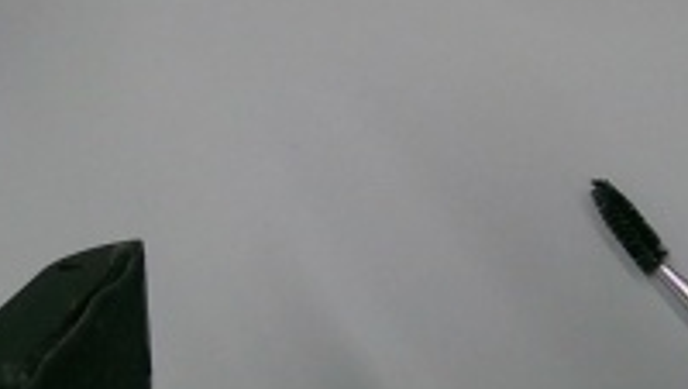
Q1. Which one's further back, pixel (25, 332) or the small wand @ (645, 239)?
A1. the small wand @ (645, 239)

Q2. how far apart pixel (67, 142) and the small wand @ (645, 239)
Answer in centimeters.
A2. about 16.1 centimeters

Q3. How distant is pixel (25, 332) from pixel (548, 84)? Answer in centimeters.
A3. about 17.2 centimeters

